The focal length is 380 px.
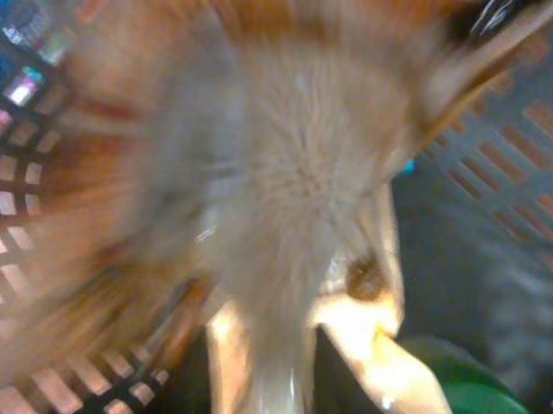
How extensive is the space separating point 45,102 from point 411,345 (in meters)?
0.304

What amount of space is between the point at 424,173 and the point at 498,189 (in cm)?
5.8

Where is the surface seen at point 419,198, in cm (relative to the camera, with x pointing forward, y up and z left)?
(25.9, 0.6, -9.8)

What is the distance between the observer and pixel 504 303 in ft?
0.800

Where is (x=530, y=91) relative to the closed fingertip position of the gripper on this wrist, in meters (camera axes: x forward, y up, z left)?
(0.040, 0.076, -0.093)

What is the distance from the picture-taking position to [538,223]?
200 mm

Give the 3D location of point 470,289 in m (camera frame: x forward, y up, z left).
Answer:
(0.250, -0.054, -0.128)

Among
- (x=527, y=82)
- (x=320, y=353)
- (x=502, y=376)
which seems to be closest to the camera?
(x=320, y=353)

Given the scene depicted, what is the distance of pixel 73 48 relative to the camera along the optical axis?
236 millimetres

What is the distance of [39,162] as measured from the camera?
0.269 metres

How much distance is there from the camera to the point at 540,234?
0.206 m

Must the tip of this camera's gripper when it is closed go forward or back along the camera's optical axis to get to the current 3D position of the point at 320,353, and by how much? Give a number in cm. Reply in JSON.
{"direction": "back", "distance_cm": 1.8}

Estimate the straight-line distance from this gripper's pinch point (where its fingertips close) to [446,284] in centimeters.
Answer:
19.8

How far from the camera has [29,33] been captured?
217 millimetres

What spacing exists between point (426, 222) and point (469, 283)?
48 millimetres

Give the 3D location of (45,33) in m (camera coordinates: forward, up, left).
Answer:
(0.223, 0.107, 0.142)

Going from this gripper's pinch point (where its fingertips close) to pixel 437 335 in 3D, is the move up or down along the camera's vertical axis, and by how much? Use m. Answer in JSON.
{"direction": "down", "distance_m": 0.052}

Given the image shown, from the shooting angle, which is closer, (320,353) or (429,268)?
(320,353)

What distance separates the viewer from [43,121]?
26.3cm

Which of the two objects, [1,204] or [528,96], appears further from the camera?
[1,204]

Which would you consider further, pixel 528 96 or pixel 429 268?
pixel 429 268

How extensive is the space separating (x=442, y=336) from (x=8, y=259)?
28.7cm

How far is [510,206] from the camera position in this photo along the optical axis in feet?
0.685

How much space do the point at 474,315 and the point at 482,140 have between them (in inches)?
4.99

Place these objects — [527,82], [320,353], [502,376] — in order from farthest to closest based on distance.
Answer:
[502,376], [527,82], [320,353]

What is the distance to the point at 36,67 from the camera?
0.234 meters
